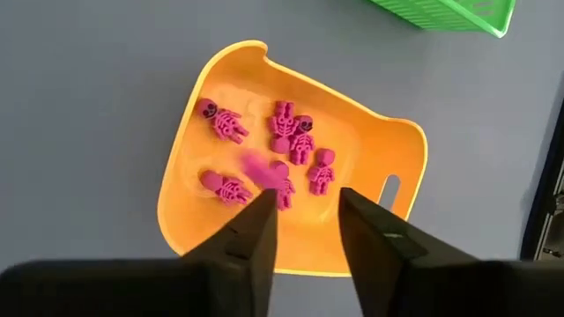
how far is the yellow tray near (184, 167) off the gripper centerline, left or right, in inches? For the yellow tray near (184, 167): 2.6 inches to the left.
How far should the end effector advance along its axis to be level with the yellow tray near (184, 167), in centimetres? 6.3 centimetres in the pointing direction.
